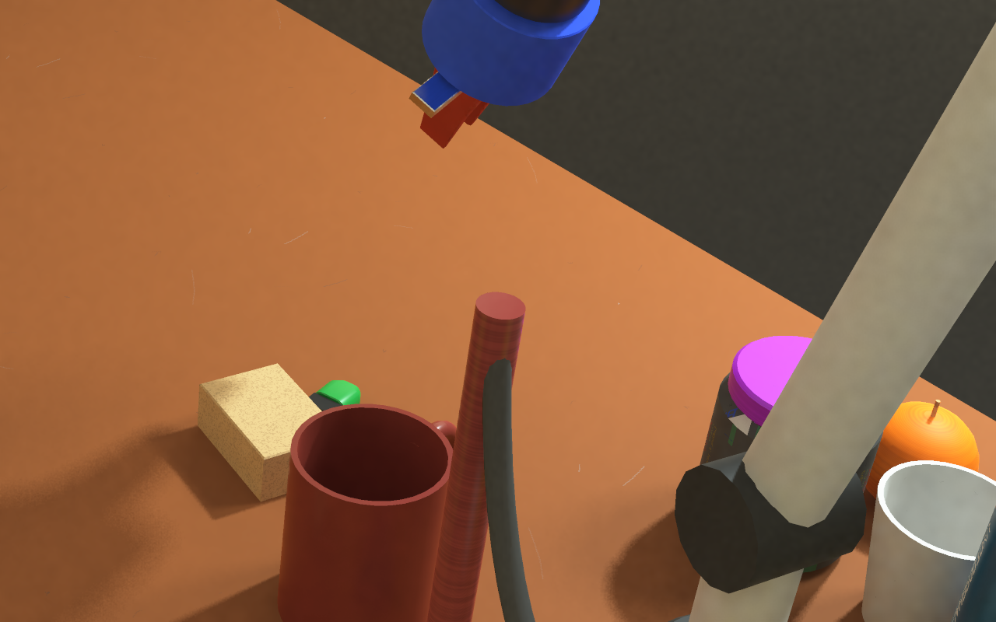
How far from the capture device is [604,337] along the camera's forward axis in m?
1.036

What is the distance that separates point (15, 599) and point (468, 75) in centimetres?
32.8

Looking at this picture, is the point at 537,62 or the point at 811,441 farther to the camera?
the point at 537,62

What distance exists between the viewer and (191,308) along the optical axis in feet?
3.281

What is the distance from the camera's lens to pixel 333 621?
29.97 inches

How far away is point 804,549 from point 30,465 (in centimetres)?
40.9

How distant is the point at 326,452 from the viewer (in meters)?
0.788

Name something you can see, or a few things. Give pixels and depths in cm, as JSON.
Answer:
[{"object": "mug", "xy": [358, 537], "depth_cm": 73.3}]

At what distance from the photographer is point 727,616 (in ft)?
2.346

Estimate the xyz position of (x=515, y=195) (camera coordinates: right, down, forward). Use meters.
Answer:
(0.012, -0.082, 1.176)

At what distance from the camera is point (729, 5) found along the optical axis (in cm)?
395.3

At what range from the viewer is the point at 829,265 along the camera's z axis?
115.84 inches

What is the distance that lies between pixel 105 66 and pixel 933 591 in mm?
762

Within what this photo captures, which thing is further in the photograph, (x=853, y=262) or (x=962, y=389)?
(x=853, y=262)

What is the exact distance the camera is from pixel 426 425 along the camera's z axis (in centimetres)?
77.7

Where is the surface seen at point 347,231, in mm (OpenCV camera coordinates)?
(-100, -53, 1102)

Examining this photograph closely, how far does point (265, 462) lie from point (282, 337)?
0.156 m
